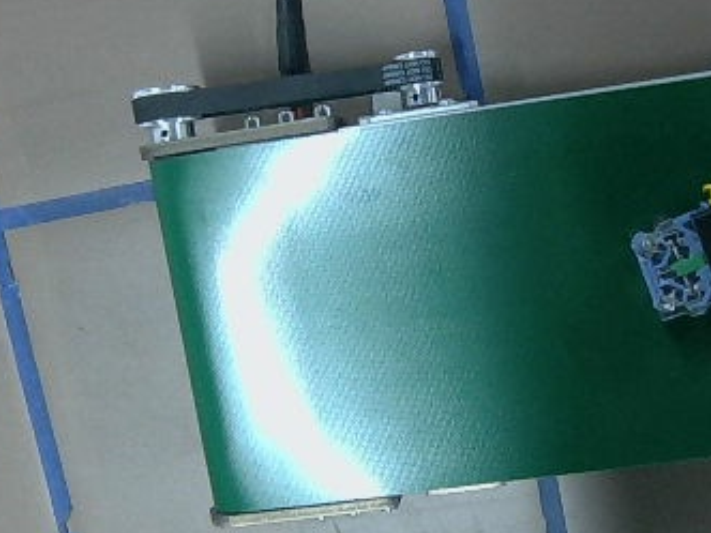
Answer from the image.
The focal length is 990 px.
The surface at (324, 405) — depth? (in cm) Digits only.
40.5
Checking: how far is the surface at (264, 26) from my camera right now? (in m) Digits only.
0.464
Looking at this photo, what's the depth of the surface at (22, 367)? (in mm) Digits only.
505
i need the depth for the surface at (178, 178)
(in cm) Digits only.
40.4
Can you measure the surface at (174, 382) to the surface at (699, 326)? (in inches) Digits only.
9.9
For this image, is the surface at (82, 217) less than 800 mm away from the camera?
yes
